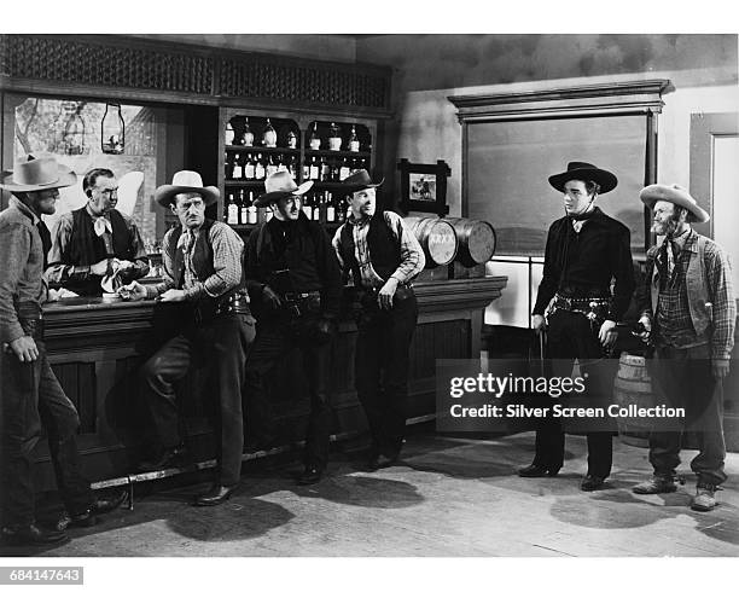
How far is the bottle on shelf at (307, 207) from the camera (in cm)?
760.4
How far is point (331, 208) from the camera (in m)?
7.688
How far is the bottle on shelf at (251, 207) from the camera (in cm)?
723.0
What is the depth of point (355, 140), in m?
7.695
